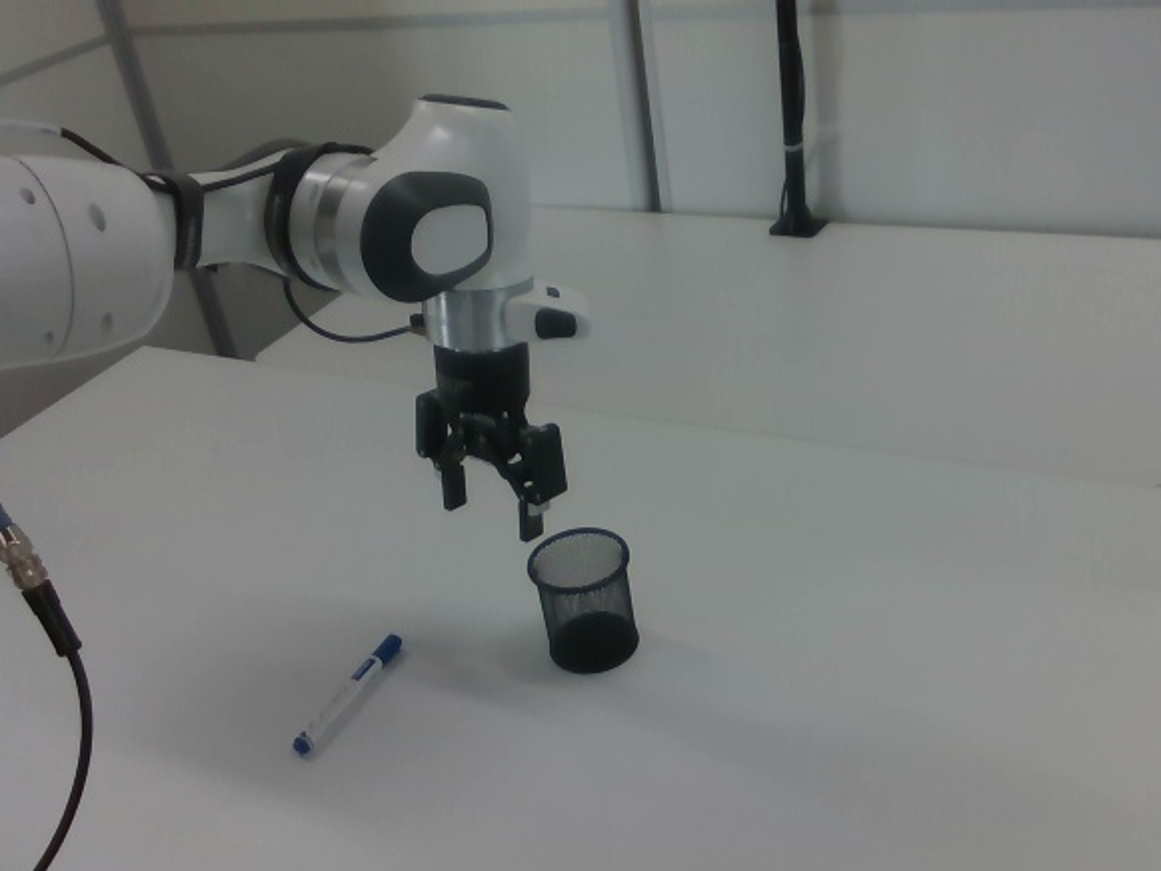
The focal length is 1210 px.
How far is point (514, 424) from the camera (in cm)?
96.3
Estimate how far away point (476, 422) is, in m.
0.98
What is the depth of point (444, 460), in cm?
102.3
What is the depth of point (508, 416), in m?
0.95
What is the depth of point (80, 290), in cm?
62.2
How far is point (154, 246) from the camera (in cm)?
65.6
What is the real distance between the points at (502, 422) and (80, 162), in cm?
38.5
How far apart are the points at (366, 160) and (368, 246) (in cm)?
7.0
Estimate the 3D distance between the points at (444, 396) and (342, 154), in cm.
20.1
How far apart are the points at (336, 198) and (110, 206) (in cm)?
19.4
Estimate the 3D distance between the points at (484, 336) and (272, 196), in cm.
17.9
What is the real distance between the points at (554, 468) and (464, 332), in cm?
13.0
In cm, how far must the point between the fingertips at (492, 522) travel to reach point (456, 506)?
4.3
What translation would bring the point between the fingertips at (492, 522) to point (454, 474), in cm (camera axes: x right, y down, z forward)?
-3.4, -4.1, 1.1
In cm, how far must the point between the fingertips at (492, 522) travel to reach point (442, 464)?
6.5
